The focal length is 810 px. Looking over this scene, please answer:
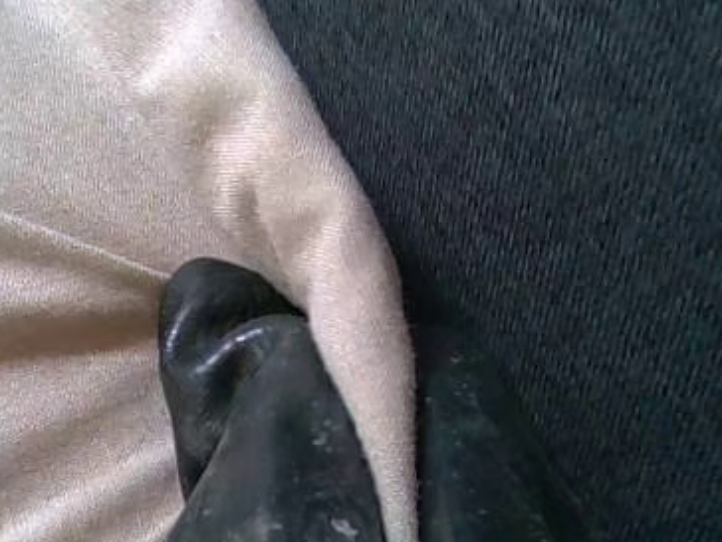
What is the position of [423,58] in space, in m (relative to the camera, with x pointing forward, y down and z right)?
(0.099, -0.026, 0.007)

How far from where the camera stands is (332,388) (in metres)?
0.066

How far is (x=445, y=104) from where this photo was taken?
0.098 m

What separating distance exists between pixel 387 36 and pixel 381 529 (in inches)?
2.58

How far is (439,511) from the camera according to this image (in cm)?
5.8

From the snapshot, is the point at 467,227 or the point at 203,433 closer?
the point at 203,433

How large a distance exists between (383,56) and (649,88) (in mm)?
32

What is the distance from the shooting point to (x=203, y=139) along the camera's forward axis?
0.313 ft

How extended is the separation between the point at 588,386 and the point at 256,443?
0.135 feet

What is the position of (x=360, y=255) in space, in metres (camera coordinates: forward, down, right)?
(0.080, -0.002, 0.000)

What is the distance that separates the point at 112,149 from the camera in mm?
99

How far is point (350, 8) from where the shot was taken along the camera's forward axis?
103 mm

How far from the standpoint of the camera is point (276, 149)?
9.0cm

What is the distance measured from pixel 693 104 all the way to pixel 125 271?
0.065m

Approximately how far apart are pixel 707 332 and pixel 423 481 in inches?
1.61

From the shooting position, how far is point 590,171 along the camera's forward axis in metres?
0.090

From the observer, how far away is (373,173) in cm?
9.9

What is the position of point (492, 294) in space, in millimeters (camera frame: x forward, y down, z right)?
(92, 3, 15)

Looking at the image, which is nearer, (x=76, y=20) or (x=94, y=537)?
(x=94, y=537)
